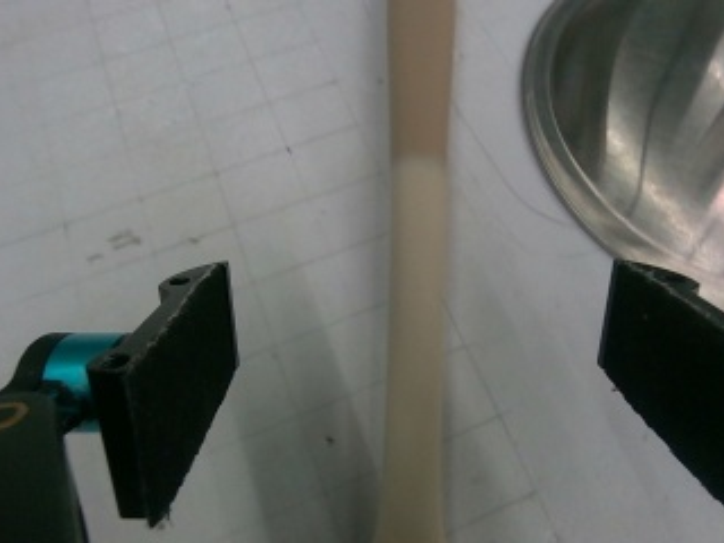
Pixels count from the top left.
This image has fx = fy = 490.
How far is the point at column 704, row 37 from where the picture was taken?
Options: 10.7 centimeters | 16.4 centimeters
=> 16.4 centimeters
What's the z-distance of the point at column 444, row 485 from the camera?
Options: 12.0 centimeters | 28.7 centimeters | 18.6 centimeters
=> 12.0 centimeters
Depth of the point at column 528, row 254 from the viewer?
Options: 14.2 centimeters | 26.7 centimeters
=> 14.2 centimeters
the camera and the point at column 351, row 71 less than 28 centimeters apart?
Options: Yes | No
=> Yes
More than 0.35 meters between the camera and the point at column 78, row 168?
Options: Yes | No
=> No
